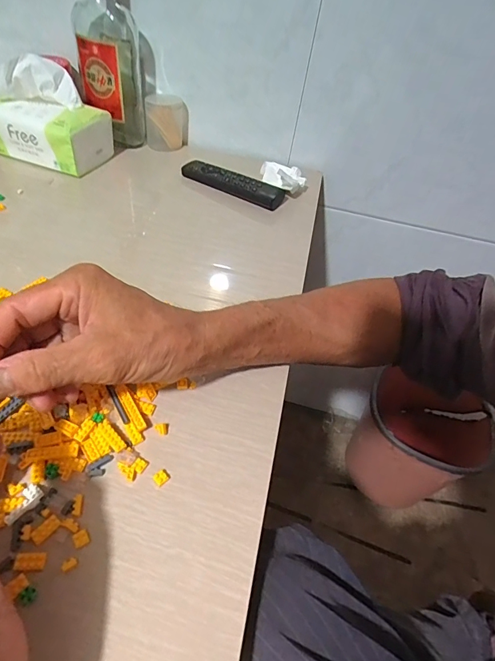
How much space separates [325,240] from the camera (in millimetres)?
722

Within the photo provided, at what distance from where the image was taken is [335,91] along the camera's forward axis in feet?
1.77

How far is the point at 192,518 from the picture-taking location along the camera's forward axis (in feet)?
0.84

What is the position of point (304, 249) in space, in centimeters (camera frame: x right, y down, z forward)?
(6.6, -9.5, 47.2)

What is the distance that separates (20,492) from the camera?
25.1 cm

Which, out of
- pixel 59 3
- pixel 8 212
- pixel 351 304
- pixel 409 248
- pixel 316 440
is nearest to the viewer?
pixel 351 304

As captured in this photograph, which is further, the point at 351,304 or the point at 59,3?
the point at 59,3

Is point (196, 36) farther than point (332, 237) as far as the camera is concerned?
No

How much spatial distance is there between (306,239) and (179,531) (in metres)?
0.35

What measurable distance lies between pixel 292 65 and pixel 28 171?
0.38m

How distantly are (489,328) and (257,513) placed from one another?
8.44 inches

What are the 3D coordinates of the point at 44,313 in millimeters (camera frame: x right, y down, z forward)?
(-123, -10, 238)

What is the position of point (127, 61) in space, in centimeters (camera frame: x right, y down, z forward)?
(-17.0, -38.0, 54.6)

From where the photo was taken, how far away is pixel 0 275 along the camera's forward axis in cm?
38.6

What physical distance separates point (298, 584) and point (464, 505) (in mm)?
861

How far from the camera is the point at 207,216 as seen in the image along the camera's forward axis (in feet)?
1.65

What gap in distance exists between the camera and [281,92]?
1.819 feet

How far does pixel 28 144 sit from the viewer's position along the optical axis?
51.3 cm

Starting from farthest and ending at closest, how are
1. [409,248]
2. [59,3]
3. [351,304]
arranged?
[409,248] → [59,3] → [351,304]

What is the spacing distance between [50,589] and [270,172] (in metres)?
0.51

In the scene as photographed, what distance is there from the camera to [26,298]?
0.764ft

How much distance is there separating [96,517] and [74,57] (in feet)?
2.04

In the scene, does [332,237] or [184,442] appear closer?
[184,442]
